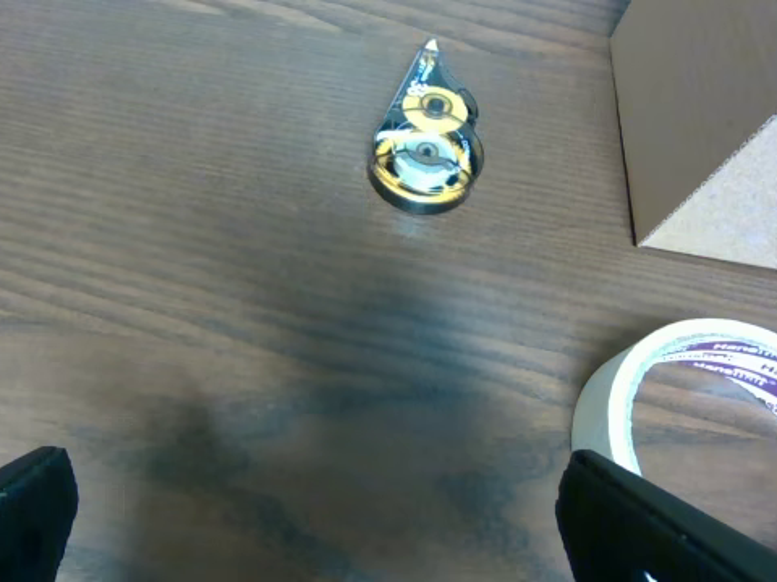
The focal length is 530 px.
the white tape roll from gripper fingertips = 0.163 m
